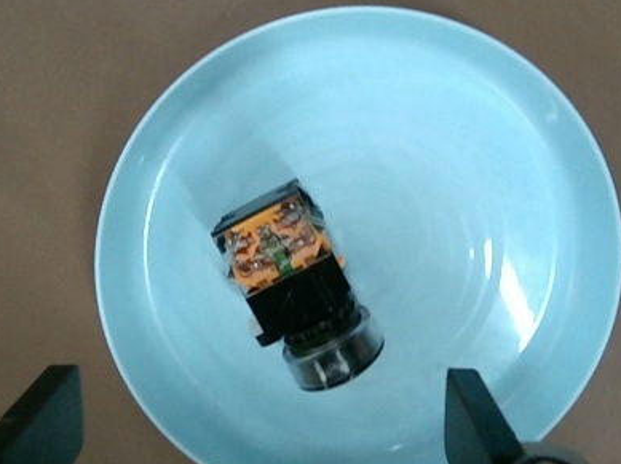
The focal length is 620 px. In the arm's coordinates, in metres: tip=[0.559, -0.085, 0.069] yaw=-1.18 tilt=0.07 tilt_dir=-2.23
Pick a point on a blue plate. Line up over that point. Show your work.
Blue plate: pixel (490, 179)
Spot straight below the gripper: (266, 334)
Offset right in the picture: about 0.084 m
Offset up in the picture: about 0.046 m
Picture right, in the arm's axes = (cos(yaw), sin(yaw)) = (cos(-1.18), sin(-1.18)) = (0.381, -0.925)
Picture up, in the arm's axes = (-sin(yaw), cos(yaw)) = (0.925, 0.381)
Move = offset right * picture right + offset up * picture up = 0.084 * (0.381, -0.925) + 0.046 * (0.925, 0.381) = (0.075, -0.060) m
Goal = tip + move = (0.559, -0.085) + (0.075, -0.060) = (0.634, -0.145) m
Length of the move = sqrt(0.075^2 + (-0.060)^2) = 0.096 m
Lined up before moving (within 0.02 m)? 0.096 >= 0.02, so no
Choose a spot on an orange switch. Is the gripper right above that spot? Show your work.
Orange switch: pixel (292, 286)
Spot straight below the gripper: (266, 334)
Offset right in the picture: about 0.010 m
Offset up in the picture: about 0.016 m
Picture right, in the arm's axes = (cos(yaw), sin(yaw)) = (cos(-1.18), sin(-1.18)) = (0.381, -0.925)
Picture up, in the arm's axes = (-sin(yaw), cos(yaw)) = (0.925, 0.381)
Move = offset right * picture right + offset up * picture up = 0.010 * (0.381, -0.925) + 0.016 * (0.925, 0.381) = (0.019, -0.003) m
Goal = tip + move = (0.559, -0.085) + (0.019, -0.003) = (0.578, -0.088) m
Length of the move = sqrt(0.019^2 + (-0.003)^2) = 0.019 m
Lined up (within 0.02 m)? 0.019 < 0.02, so yes
